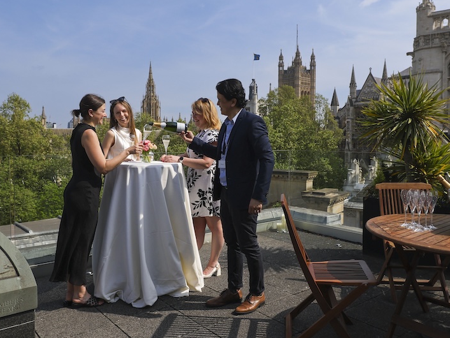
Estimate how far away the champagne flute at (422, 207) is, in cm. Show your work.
Edge pixels: (422, 189), (422, 230)
Actual span: about 33.1 cm
Span in pixels = 230 - 189 = 41 px
Focal length: about 400 px
Depth = focal length * actual span / span in pixels = 400 * 33.1 / 41 = 322.9 cm
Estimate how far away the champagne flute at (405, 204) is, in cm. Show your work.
Edge pixels: (403, 189), (405, 224)
Actual span: about 28.9 cm
Span in pixels = sqrt((405 - 403)^2 + (224 - 189)^2) = 35 px
Depth = focal length * actual span / span in pixels = 400 * 28.9 / 35 = 330.3 cm
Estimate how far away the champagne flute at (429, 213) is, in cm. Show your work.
Edge pixels: (430, 192), (429, 230)
Actual span: about 31.0 cm
Span in pixels = sqrt((430 - 429)^2 + (230 - 192)^2) = 38 px
Depth = focal length * actual span / span in pixels = 400 * 31.0 / 38 = 326.3 cm
